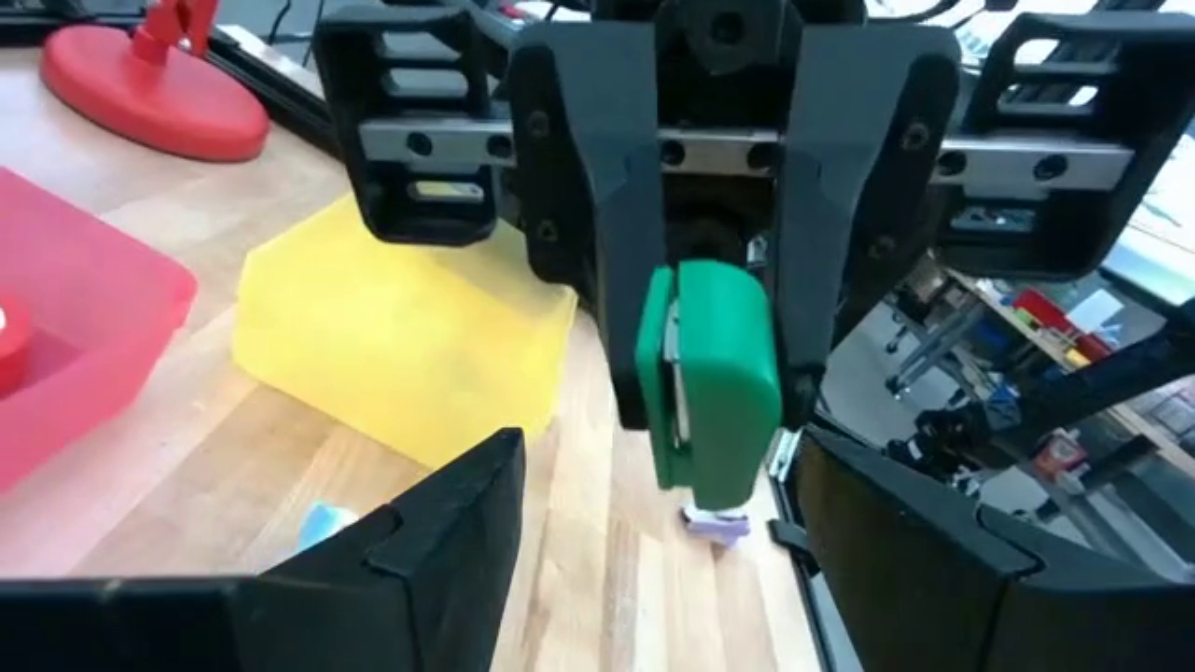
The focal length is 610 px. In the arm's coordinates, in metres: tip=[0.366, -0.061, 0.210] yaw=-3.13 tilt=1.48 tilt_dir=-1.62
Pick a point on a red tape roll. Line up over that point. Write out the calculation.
Red tape roll: at (14, 316)
Where the gripper would land: (658, 447)
Gap right in the image: about -0.201 m
Gap up in the image: about 0.149 m
Image right, in the arm's axes = (cos(yaw), sin(yaw)) = (cos(-3.13), sin(-3.13)) = (-1.000, -0.012)
Image up, in the arm's axes = (-sin(yaw), cos(yaw)) = (0.012, -1.000)
Move = gap right * image right + gap up * image up = -0.201 * (-1.000, -0.012) + 0.149 * (0.012, -1.000) = (0.203, -0.147) m
Goal = tip + move = (0.366, -0.061) + (0.203, -0.147) = (0.569, -0.208) m
Distance to move = sqrt(0.203^2 + (-0.147)^2) = 0.251 m
Lined up already (within 0.02 m)? 0.251 >= 0.02, so no
